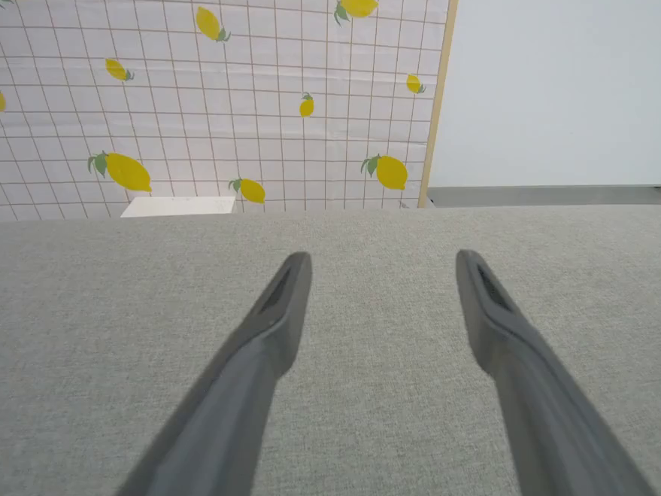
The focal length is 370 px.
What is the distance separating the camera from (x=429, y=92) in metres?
0.79

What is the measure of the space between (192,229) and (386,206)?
647mm

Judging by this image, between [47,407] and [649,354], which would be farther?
[649,354]

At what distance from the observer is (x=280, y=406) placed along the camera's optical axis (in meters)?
0.19

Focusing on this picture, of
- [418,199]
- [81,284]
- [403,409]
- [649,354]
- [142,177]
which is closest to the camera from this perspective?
[403,409]

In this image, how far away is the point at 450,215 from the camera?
15.34 inches

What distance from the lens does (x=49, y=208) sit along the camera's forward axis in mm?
874

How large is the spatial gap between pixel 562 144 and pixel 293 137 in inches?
34.33

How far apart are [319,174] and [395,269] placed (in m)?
0.62

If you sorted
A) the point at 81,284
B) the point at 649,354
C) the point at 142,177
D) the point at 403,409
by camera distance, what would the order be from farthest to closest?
the point at 142,177
the point at 81,284
the point at 649,354
the point at 403,409

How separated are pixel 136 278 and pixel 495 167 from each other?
1104mm

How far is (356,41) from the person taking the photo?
2.381ft

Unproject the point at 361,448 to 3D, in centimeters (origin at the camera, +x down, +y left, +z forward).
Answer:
(9.6, -1.5, 17.5)

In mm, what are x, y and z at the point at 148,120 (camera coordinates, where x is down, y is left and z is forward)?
(-263, 373, 781)

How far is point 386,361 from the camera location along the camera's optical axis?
21.5cm

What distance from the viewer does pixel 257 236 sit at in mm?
339

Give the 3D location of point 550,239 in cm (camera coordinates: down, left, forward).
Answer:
(-0.8, -22.1, 34.5)

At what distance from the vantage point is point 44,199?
0.86m

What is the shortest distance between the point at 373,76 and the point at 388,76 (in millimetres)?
33

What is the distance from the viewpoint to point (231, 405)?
2.54 inches

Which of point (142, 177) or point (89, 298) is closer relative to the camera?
point (89, 298)

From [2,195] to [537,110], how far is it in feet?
4.53

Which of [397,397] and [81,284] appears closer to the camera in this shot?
[397,397]
